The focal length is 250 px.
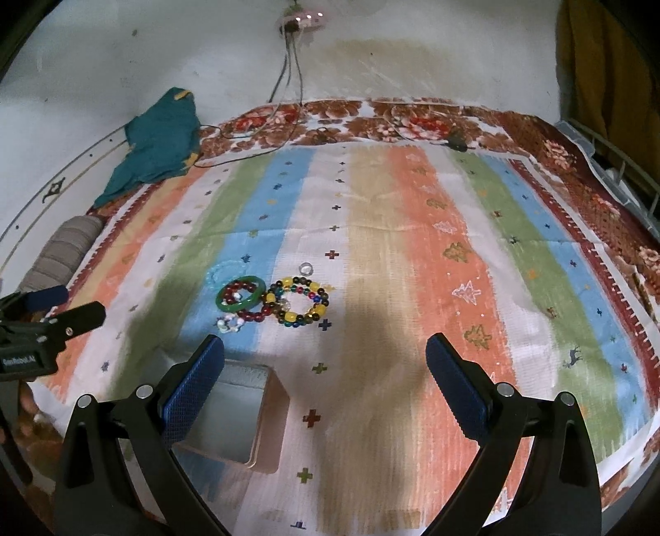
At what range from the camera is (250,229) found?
0.445 m

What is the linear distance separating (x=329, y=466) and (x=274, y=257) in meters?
0.298

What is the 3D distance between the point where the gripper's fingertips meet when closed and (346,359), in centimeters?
14.6

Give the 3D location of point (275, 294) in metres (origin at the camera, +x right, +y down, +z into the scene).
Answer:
(-0.072, 0.033, 0.332)

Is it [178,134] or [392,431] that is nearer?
[392,431]

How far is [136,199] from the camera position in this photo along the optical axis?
64.8 cm

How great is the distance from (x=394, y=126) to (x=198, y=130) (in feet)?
2.669

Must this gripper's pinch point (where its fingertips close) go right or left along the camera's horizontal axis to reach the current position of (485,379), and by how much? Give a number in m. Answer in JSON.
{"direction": "right", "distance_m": 0.054}

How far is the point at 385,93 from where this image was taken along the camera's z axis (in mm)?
805

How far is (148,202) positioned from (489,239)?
86.9cm

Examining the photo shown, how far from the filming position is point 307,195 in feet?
1.640

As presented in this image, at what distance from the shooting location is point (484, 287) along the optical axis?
0.308 metres

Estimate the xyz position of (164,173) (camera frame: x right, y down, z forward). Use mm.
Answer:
(-588, -343, 718)

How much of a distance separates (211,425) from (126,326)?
0.233 m

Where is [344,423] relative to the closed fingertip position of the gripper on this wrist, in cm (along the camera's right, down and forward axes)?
(1.3, 10.9, 7.9)

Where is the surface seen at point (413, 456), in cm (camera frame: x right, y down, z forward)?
(7.8, 17.2, 17.7)

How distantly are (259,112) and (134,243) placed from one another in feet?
2.447

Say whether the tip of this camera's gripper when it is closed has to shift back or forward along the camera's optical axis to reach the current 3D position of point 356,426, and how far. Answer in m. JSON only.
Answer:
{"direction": "forward", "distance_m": 0.076}

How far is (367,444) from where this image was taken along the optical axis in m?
0.192

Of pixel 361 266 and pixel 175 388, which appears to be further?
pixel 361 266

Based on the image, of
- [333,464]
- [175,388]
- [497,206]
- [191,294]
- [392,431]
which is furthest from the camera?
[497,206]

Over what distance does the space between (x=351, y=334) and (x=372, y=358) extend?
3.9 cm

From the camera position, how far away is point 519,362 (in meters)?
0.224

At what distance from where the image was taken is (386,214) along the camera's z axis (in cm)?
42.7

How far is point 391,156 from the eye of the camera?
1.997 feet

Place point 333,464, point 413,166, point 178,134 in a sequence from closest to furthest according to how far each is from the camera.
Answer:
point 333,464
point 413,166
point 178,134

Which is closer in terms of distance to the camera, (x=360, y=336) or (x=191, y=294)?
(x=360, y=336)
